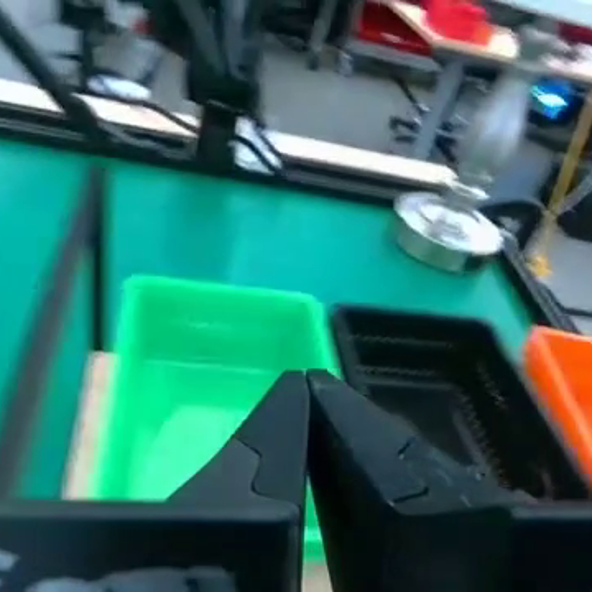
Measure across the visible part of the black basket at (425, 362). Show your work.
True span: about 14.7 cm
Edge pixels: (350, 306), (579, 470)
Span in pixels = sqrt((579 - 350)^2 + (470 - 306)^2) = 282 px
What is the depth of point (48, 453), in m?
0.335
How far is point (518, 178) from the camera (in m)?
2.916
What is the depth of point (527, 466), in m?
0.294
